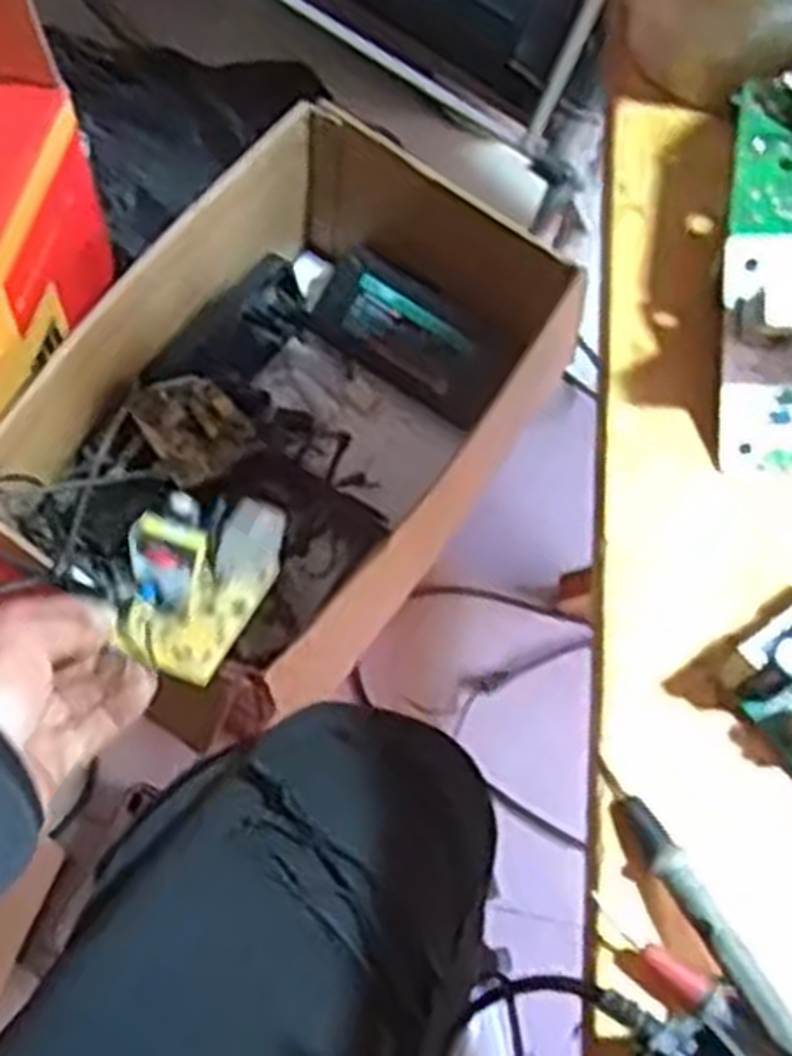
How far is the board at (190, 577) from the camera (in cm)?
61.5
